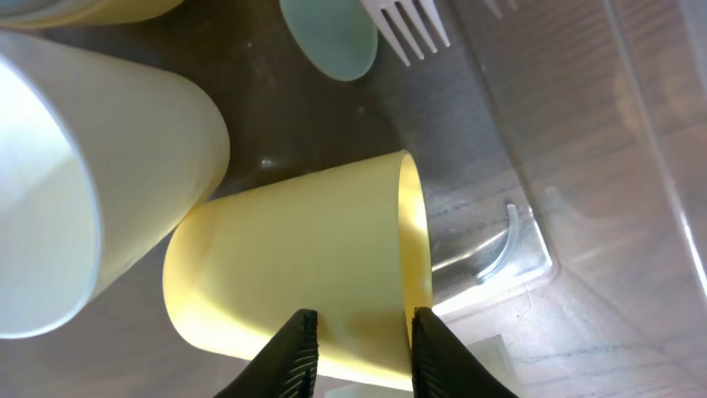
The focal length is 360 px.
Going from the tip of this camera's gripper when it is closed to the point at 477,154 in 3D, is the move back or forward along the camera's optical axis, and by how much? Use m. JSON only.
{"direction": "forward", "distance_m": 0.052}

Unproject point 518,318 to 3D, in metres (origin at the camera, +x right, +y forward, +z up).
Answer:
(0.074, 0.163, -0.054)

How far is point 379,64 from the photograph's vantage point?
0.143m

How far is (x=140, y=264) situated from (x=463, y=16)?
7.45 inches

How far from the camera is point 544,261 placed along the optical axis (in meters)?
0.155

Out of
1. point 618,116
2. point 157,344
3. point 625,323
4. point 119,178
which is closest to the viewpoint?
point 119,178

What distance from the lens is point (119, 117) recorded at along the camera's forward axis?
0.078 m

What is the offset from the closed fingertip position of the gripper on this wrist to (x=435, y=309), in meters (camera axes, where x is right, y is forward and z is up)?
(0.038, 0.072, -0.017)

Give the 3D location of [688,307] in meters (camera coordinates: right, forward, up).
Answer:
(0.142, 0.152, -0.046)

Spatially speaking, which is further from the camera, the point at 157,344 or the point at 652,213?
the point at 157,344

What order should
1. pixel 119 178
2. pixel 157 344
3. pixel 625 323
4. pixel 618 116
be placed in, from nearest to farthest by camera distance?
1. pixel 119 178
2. pixel 618 116
3. pixel 625 323
4. pixel 157 344

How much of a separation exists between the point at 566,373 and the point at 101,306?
24.1 cm

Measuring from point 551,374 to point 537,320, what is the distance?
0.100 feet

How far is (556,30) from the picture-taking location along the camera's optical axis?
0.432 ft

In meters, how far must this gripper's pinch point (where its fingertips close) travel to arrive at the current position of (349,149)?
0.080

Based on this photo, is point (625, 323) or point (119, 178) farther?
point (625, 323)

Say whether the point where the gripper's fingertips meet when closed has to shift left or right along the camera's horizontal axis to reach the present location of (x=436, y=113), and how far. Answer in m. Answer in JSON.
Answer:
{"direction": "right", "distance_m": 0.033}

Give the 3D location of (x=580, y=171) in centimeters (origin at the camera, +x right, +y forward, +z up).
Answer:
(9.0, 14.3, 1.1)

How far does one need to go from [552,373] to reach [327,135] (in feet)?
0.501

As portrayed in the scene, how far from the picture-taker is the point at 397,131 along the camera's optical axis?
0.148m

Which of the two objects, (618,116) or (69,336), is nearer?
(618,116)

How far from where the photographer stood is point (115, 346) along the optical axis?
7.86 inches

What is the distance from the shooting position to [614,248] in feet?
0.490

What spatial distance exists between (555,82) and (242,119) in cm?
12.7

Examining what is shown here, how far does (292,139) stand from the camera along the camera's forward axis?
155 millimetres

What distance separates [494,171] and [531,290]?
0.057m

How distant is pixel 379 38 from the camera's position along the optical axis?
0.140m
